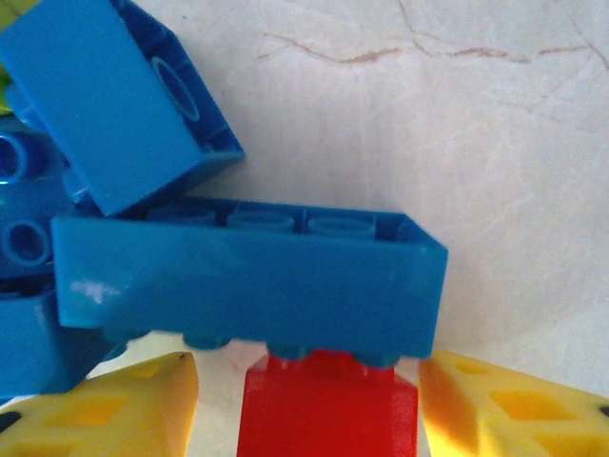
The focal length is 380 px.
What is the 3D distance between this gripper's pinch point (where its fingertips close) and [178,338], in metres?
0.035

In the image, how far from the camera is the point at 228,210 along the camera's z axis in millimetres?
84

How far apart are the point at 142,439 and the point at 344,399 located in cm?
3.6

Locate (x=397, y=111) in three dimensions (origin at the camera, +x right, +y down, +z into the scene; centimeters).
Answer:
(2.2, -2.6, 8.3)

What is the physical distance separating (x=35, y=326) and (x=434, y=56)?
0.093 metres

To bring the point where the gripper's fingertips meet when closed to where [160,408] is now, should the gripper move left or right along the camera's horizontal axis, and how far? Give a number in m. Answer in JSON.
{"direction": "left", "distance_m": 0.029}

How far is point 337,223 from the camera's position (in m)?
0.065

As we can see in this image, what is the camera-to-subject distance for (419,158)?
85mm

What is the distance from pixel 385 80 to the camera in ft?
0.268

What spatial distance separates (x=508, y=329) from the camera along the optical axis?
0.092 metres

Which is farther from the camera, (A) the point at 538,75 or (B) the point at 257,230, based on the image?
(A) the point at 538,75

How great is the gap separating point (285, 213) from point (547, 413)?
63 millimetres

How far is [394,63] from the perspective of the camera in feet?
0.265

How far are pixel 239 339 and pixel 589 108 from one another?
8.7cm

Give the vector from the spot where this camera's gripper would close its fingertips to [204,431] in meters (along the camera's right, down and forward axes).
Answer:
(-0.029, 0.022, 0.012)

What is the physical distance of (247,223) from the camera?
0.202ft

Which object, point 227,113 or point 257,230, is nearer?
point 257,230

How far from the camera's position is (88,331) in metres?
0.071

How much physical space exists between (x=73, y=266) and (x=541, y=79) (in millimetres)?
98

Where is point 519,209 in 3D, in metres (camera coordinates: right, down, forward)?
(0.051, -0.005, 0.086)

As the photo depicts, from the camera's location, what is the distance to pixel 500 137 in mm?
83

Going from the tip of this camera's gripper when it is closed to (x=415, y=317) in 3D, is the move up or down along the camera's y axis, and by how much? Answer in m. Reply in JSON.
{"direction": "up", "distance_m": 0.021}

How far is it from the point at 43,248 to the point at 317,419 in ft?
0.190

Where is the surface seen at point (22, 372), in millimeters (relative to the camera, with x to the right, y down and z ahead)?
(-49, 25, 65)
